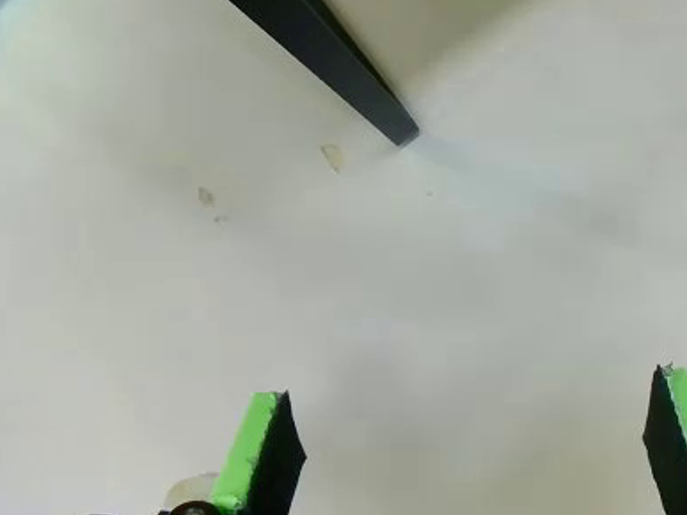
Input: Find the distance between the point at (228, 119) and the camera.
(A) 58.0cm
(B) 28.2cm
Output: B
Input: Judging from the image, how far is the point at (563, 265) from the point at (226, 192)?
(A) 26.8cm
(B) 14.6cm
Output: B
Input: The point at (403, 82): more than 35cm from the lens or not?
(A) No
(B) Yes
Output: A
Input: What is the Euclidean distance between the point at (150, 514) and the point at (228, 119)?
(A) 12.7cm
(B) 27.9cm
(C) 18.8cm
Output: C
